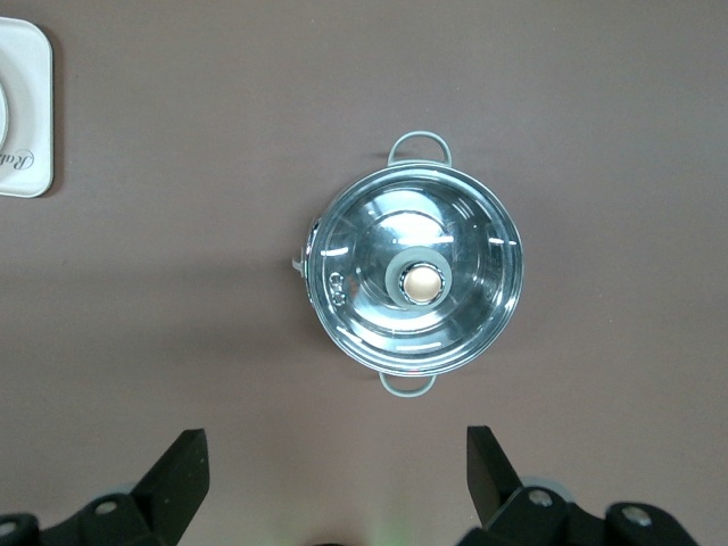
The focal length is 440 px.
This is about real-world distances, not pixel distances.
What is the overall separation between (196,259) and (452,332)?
0.36 meters

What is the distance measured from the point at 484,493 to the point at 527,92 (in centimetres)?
57.4

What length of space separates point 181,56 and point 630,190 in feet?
2.06

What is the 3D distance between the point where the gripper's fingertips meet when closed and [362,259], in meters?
0.41

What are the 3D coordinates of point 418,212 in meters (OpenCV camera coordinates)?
(0.066, -0.081, 0.573)

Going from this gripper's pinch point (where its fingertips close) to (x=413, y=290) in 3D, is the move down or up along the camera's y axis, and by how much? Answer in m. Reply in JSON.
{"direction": "up", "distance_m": 0.044}

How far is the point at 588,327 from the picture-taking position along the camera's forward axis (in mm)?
635

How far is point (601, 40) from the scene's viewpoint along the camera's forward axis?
1.865ft

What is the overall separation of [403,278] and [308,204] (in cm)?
21.1

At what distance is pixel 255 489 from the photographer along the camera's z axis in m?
0.67

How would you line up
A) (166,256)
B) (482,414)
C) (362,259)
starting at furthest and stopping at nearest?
1. (482,414)
2. (166,256)
3. (362,259)

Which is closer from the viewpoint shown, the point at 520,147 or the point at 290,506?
the point at 520,147

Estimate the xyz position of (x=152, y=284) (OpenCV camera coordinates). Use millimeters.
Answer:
(-301, 14, 616)

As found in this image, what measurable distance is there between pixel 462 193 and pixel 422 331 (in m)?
0.18

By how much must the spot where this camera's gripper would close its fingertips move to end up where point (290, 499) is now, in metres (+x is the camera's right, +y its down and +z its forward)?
(-0.106, 0.286, 0.509)

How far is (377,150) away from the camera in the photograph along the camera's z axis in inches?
23.20

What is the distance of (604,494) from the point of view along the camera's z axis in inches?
26.78

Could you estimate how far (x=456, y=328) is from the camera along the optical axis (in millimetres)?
550

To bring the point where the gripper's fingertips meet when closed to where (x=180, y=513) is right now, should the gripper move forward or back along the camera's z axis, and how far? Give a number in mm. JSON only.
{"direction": "back", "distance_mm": 37}

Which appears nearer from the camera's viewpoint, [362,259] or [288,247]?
[362,259]

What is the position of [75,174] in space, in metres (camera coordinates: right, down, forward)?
(-0.393, -0.135, 0.589)

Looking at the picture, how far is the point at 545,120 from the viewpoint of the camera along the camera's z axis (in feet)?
1.92

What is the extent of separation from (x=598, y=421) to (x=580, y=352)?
0.12 m

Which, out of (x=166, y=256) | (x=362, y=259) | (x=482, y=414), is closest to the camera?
(x=362, y=259)

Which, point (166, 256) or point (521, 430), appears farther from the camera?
point (521, 430)

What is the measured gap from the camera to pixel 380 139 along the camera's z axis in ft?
1.93

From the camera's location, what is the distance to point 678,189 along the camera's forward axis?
1.979ft
